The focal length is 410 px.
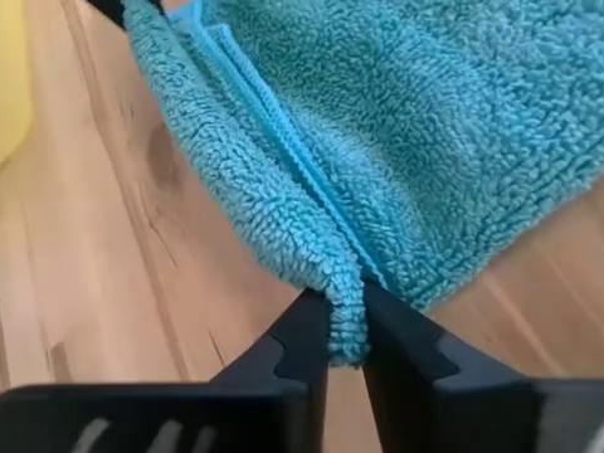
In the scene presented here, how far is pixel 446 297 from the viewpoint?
10.1cm

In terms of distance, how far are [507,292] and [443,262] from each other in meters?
0.02

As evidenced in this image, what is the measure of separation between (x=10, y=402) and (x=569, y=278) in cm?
9.8

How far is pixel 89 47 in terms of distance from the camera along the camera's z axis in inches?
8.60

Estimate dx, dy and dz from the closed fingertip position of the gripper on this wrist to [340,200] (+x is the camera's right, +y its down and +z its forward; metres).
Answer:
(0.000, -0.026, 0.007)

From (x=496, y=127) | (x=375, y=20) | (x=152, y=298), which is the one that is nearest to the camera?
(x=496, y=127)

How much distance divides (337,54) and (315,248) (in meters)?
0.07

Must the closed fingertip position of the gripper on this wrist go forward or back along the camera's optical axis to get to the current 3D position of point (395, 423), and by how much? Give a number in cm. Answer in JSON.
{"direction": "back", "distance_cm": 3.5}

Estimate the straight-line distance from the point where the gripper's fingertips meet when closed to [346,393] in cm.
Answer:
2.7

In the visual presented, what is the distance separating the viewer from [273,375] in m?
0.06

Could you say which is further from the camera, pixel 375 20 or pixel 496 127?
pixel 375 20

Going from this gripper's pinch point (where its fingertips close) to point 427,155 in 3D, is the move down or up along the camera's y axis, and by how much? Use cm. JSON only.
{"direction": "up", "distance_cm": 3.8}

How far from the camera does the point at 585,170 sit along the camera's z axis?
0.288ft

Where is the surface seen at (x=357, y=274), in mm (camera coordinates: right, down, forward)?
(14, 12, 103)

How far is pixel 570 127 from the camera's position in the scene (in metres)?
0.09

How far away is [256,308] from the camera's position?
13.4 cm

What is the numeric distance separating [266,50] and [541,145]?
0.319ft

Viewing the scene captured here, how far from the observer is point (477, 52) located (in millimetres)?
106

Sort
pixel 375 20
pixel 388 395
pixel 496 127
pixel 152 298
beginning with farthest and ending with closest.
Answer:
pixel 152 298, pixel 375 20, pixel 496 127, pixel 388 395

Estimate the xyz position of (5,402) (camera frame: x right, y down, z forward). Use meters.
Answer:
(-0.026, 0.015, 0.035)

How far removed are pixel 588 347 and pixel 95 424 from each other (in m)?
0.09

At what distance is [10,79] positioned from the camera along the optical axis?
9.60 inches

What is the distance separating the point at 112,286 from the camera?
0.587 ft

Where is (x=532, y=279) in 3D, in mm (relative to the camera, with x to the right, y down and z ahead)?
(52, 12, 91)

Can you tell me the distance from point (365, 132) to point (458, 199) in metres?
0.04

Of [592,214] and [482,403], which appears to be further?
[592,214]
